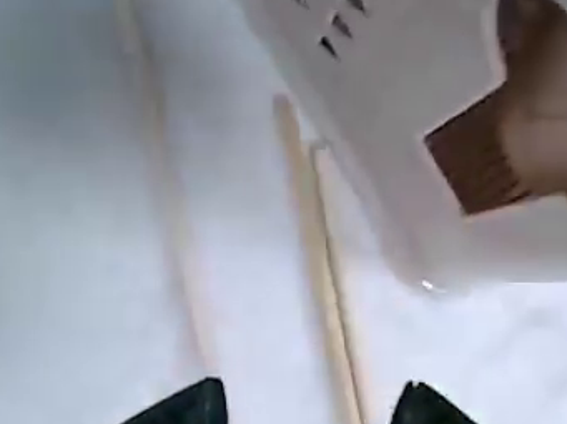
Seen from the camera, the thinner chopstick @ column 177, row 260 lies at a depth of 231 mm.
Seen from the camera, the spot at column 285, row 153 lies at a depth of 241 mm.
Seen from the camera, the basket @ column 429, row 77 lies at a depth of 174 mm.
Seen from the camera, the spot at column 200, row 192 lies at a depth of 235 mm.
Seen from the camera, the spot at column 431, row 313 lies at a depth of 241 mm.
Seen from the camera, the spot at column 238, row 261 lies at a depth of 234 mm.
